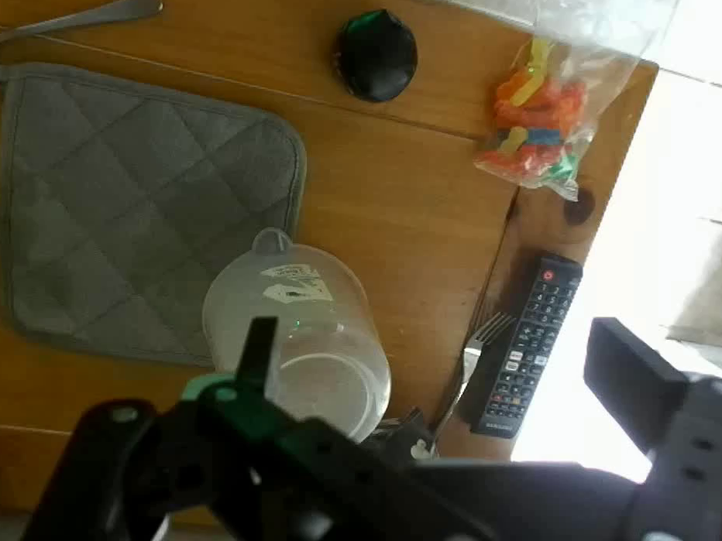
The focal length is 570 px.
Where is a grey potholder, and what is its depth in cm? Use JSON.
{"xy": [138, 200], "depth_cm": 41.5}
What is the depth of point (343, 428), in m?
0.35
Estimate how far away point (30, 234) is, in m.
0.41
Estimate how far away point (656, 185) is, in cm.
140.6
